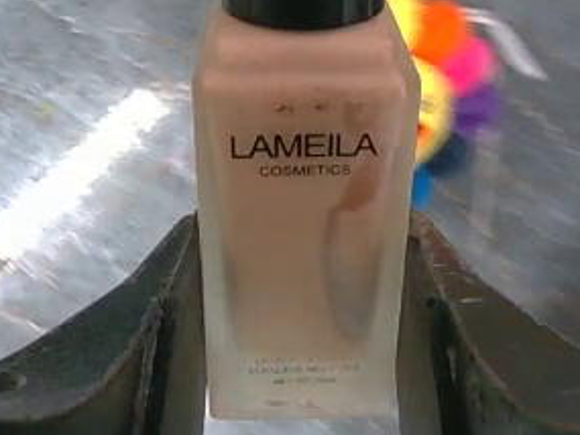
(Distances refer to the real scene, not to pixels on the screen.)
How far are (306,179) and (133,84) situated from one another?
0.11 m

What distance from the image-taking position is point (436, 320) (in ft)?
0.33

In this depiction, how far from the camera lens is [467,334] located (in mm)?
94

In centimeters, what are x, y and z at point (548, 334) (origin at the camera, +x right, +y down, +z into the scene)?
(3.1, 1.4, 9.6)

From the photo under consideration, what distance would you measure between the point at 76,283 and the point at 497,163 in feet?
0.45

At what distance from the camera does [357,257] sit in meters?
0.12

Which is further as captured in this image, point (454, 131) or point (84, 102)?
point (454, 131)

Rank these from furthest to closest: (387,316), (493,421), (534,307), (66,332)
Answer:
(534,307), (387,316), (66,332), (493,421)

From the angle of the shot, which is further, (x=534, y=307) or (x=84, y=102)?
(x=534, y=307)

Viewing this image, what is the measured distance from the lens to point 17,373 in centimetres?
8.2

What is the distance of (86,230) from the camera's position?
0.736 ft

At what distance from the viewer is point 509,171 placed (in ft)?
0.86

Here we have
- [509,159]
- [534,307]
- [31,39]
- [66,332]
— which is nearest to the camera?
[66,332]

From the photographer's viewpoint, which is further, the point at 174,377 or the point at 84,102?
the point at 84,102

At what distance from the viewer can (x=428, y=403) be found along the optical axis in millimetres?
103

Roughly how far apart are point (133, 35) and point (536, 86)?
0.13m

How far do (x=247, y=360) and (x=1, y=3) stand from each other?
4.44 inches

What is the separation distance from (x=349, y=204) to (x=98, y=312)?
0.125ft

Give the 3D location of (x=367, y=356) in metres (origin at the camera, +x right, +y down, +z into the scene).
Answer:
(0.013, 0.023, 0.135)

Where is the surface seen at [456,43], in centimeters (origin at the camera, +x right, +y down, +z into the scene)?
(4.5, -4.7, 21.2)

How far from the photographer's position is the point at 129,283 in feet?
0.37

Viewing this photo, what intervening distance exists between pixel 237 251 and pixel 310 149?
0.068 feet

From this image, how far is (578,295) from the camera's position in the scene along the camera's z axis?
0.30 metres
